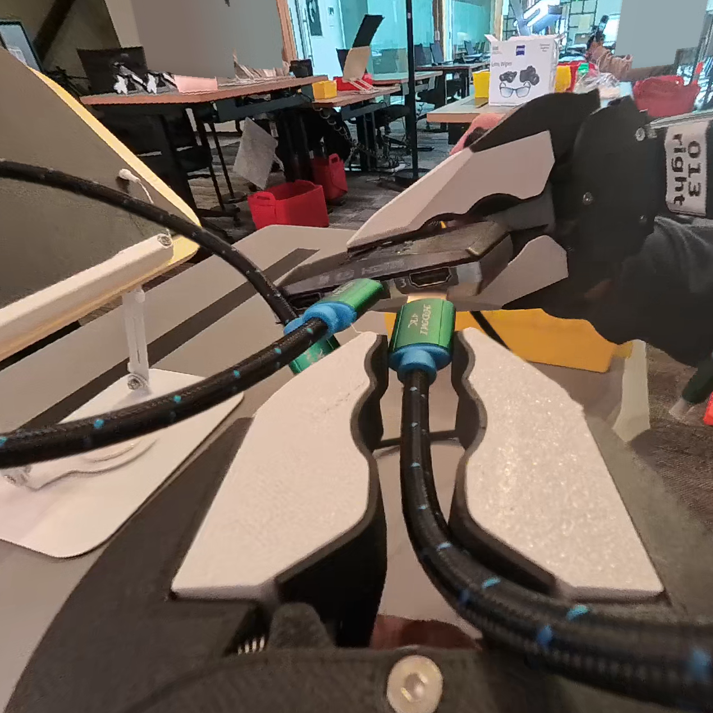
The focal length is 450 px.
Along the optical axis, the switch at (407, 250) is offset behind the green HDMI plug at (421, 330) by 0.044 meters.
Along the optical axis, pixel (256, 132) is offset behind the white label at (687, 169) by 3.420 meters.
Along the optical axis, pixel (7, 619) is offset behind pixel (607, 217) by 0.138 meters.
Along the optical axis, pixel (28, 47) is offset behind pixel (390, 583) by 2.405 meters.
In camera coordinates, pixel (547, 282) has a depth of 0.211 meters.
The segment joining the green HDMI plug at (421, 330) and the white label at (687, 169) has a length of 0.166 meters.
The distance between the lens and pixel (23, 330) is 0.348 meters.
